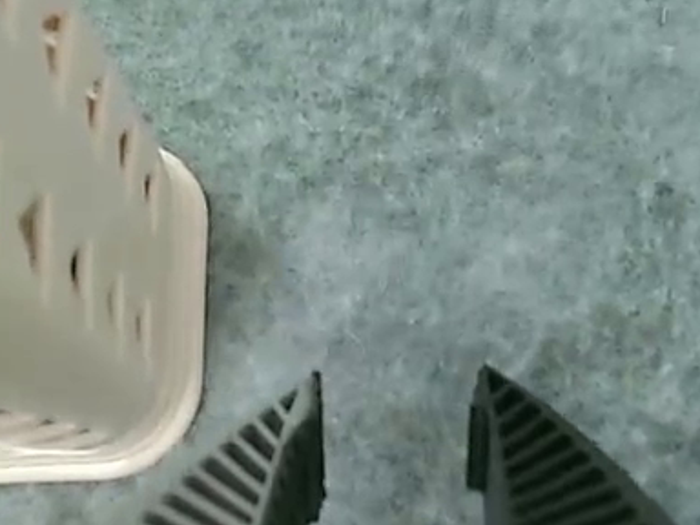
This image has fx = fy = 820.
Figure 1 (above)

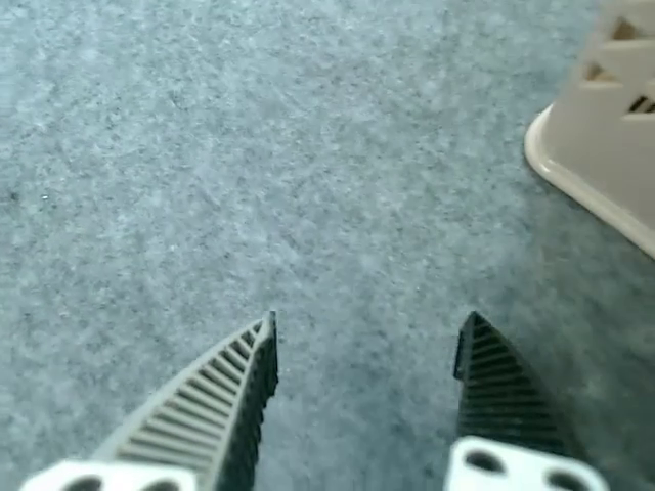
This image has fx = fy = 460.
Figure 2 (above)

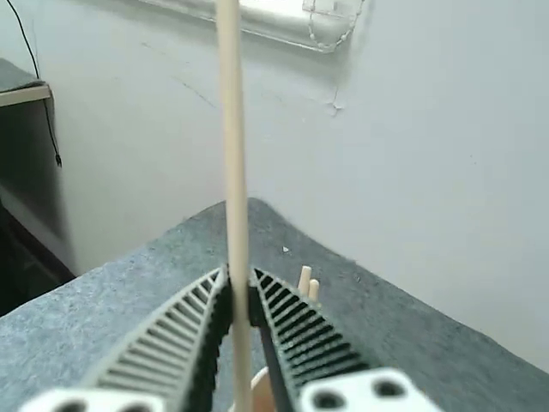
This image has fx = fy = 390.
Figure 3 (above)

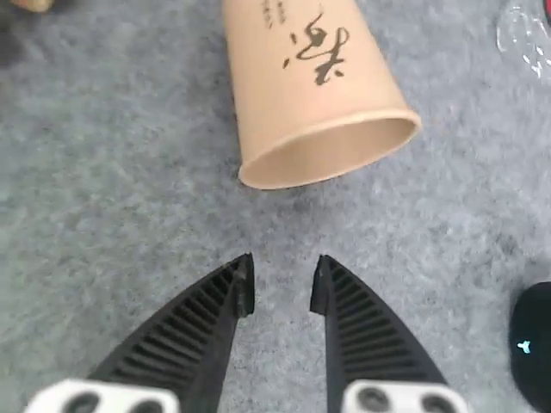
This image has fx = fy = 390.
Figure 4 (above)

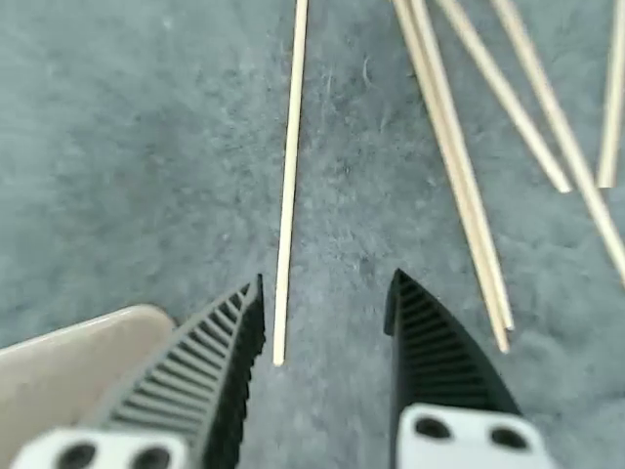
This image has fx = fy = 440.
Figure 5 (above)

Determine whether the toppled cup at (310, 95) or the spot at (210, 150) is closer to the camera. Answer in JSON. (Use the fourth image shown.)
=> {"answer": "toppled cup at (310, 95)"}
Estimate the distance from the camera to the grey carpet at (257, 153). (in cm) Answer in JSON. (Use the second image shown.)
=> {"answer_cm": 19.7}
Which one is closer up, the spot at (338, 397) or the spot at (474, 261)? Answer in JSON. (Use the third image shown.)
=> {"answer": "spot at (338, 397)"}
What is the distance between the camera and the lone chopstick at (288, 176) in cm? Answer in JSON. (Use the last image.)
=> {"answer_cm": 22.3}
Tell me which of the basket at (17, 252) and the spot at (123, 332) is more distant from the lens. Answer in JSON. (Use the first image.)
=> {"answer": "spot at (123, 332)"}
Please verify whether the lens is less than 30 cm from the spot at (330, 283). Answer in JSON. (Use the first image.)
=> {"answer": true}
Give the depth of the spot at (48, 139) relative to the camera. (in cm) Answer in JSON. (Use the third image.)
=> {"answer_cm": 97.2}
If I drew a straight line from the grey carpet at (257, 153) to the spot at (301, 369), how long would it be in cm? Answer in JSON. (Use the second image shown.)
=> {"answer_cm": 9.2}
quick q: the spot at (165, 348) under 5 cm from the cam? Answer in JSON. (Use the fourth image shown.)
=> {"answer": false}
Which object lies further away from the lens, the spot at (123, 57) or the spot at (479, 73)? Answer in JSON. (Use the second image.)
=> {"answer": "spot at (123, 57)"}
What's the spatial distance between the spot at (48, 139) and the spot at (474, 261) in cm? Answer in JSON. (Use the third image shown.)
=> {"answer_cm": 98.3}
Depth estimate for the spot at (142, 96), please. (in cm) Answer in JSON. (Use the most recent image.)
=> {"answer_cm": 22.8}
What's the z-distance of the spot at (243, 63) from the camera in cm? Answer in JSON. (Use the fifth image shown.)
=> {"answer_cm": 22.3}
